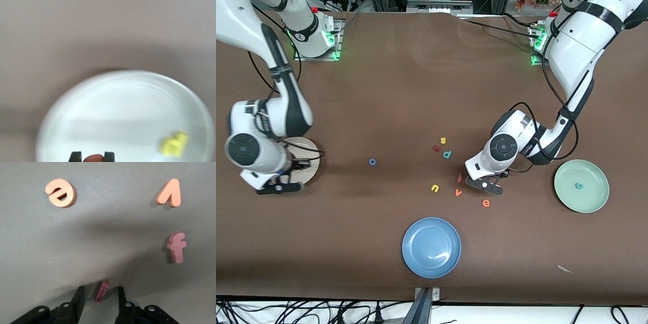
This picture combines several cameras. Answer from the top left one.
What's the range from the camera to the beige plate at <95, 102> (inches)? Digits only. 9.4
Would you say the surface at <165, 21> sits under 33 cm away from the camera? Yes.
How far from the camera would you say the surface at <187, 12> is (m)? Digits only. 0.227
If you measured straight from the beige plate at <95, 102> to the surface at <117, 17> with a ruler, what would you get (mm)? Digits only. 93
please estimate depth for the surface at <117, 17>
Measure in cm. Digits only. 22.0
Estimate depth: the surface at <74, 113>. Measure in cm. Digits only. 24.0
